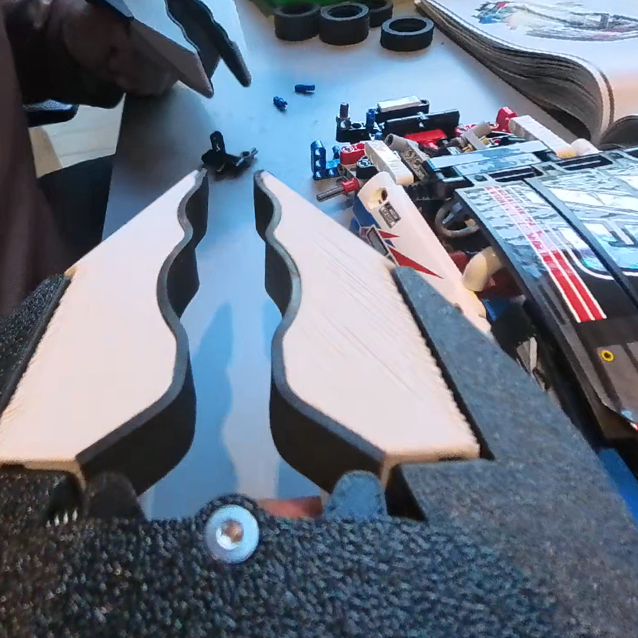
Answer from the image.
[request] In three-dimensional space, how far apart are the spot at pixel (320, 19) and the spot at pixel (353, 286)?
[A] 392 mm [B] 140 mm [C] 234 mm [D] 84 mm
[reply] A
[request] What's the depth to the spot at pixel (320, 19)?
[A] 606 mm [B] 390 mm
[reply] B
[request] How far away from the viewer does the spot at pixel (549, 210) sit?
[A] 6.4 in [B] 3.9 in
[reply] A
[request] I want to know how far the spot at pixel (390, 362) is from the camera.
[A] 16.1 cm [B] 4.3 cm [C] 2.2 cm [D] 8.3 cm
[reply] D
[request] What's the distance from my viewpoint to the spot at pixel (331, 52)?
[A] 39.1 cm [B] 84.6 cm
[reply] A
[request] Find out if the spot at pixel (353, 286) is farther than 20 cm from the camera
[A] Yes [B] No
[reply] B
